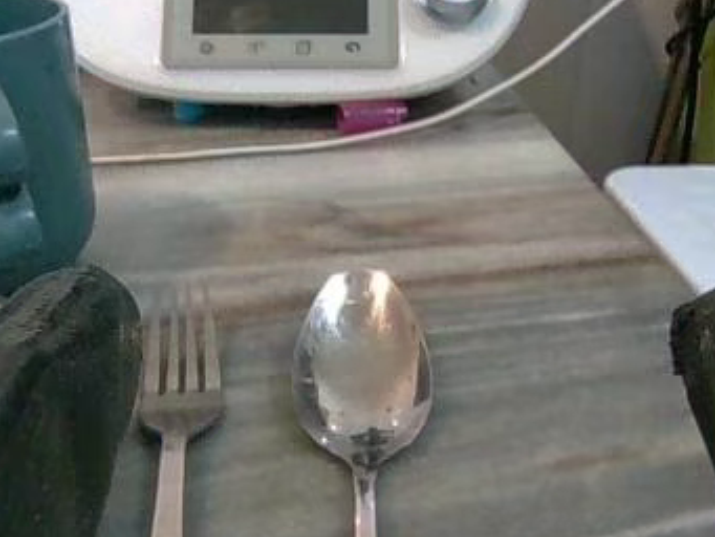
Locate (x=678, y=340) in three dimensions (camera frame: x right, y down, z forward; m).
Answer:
(0.039, 0.009, 0.104)

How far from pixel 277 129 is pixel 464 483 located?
26.5cm

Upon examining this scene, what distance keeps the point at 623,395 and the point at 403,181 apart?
6.52 inches

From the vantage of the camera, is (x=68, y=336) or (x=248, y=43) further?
(x=248, y=43)

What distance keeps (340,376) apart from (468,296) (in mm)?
74

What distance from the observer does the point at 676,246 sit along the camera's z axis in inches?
13.10

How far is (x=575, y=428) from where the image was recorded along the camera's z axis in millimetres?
232

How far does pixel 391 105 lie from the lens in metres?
0.439

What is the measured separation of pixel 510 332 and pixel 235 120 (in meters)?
0.229

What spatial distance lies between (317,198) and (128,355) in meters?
0.270

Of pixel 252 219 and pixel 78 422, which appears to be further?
pixel 252 219

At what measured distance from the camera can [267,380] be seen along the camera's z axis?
0.247 metres

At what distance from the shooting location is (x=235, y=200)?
14.28 inches

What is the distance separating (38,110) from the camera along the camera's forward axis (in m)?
0.263

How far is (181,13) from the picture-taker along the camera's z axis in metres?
0.439

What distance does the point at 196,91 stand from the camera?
0.433 meters

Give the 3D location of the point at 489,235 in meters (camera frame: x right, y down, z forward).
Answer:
(0.052, -0.013, 0.335)

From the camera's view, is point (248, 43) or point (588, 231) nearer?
point (588, 231)

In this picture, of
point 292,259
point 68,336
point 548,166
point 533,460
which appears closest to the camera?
point 68,336

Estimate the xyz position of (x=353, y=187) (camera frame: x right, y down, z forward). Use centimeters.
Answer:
(-0.2, -3.6, 37.4)

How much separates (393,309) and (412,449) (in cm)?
4.7

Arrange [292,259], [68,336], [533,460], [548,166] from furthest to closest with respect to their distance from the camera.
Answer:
[548,166] > [292,259] > [533,460] > [68,336]

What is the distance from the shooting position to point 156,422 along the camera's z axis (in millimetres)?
228
